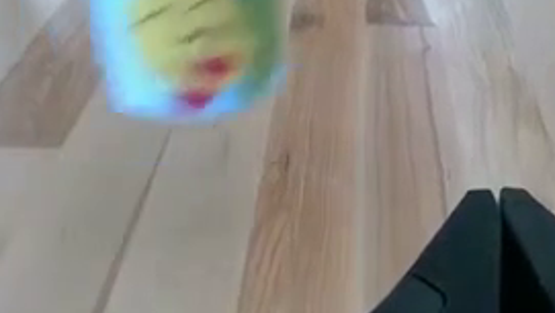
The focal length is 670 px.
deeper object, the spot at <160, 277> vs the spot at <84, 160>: The spot at <84, 160>
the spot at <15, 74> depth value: 0.36 m
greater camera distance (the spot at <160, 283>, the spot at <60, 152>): The spot at <60, 152>
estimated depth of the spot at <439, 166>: 0.29 m
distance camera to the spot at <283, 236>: 0.26 m
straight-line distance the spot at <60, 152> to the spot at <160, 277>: 0.09 m
